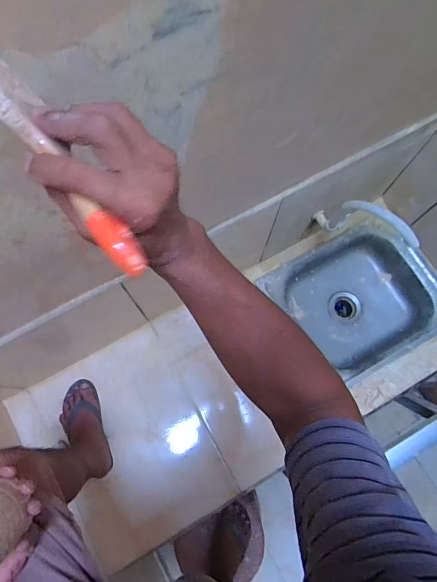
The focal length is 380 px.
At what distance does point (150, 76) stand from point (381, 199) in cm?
105.8

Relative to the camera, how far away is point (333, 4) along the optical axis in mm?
440

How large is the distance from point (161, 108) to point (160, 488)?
3.185 feet

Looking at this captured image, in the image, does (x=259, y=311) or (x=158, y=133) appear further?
(x=158, y=133)

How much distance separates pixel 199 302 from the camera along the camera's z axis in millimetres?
347

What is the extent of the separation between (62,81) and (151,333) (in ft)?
2.817

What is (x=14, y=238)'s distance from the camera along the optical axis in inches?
19.49

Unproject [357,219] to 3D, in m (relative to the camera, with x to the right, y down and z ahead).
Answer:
(0.441, -0.227, 1.236)

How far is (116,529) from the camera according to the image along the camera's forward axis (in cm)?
99.5

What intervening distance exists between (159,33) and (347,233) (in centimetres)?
102.2

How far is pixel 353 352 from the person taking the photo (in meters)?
1.219

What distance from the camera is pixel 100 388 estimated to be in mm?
1078

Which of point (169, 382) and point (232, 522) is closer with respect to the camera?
point (169, 382)

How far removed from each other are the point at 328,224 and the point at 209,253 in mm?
775

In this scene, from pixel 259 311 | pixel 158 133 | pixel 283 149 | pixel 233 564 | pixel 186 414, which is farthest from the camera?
pixel 233 564

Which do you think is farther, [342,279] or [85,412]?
[342,279]

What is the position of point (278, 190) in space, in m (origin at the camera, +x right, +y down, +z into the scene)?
(0.125, -0.213, 0.811)

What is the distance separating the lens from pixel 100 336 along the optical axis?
1.141 m

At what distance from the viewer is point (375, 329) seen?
1.260 meters

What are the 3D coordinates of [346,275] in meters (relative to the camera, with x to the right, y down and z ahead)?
(0.431, -0.051, 1.315)

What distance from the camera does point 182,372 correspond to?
111.5 cm

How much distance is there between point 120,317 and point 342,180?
72.3cm

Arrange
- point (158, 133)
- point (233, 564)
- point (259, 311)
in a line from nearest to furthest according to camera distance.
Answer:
1. point (259, 311)
2. point (158, 133)
3. point (233, 564)
